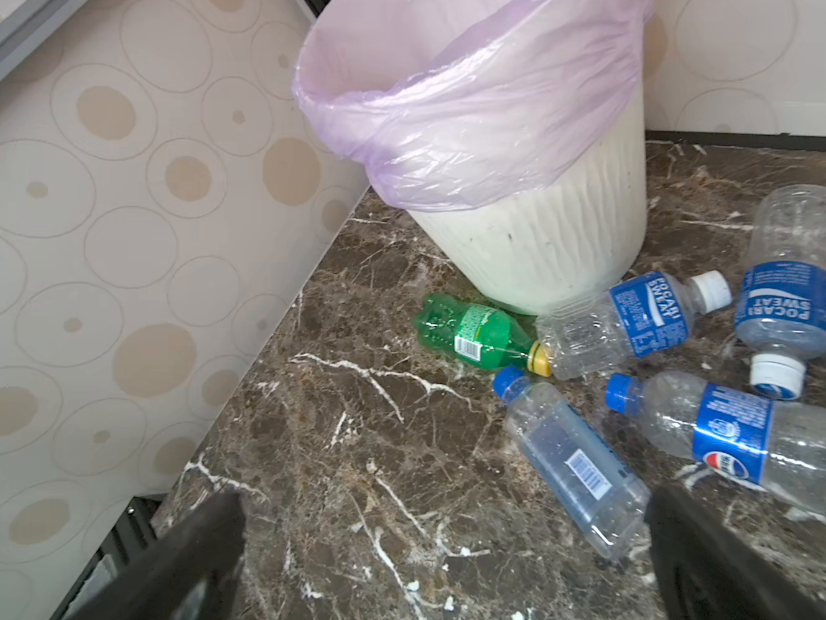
**Question:** Of the green bottle @ <463, 336> or the Pepsi bottle @ <740, 439>, which would a right-moving sweep hit last?
1. the green bottle
2. the Pepsi bottle
**Answer:** 2.

**Question:** A tight bounding box around the green bottle @ <463, 336> must grow to also include the Pepsi bottle @ <740, 439>. Which side edge has to be pushed outward, the left or right one?
1. right
2. left
**Answer:** 1.

**Question:** To centre the flat bottle @ <572, 464> by trimming the frame, which side should I trim, left or right?
1. left
2. right
**Answer:** 1.

**Question:** If the picture were flipped upside down, would the green bottle @ <463, 336> be below the Pepsi bottle @ <740, 439>?
1. no
2. yes
**Answer:** 2.

